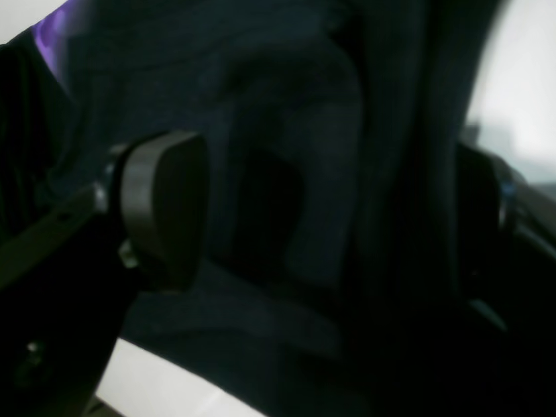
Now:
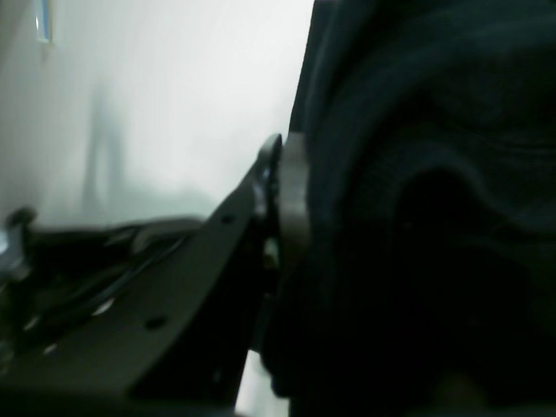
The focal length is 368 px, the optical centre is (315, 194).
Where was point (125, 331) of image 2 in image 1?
on the gripper
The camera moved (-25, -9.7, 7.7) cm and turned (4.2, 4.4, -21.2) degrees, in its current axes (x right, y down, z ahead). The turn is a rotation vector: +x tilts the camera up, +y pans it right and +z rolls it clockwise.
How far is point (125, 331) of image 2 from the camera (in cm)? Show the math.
In image 1: it moves with the camera, so can't triangulate
Estimated depth ≈ 5.5 cm
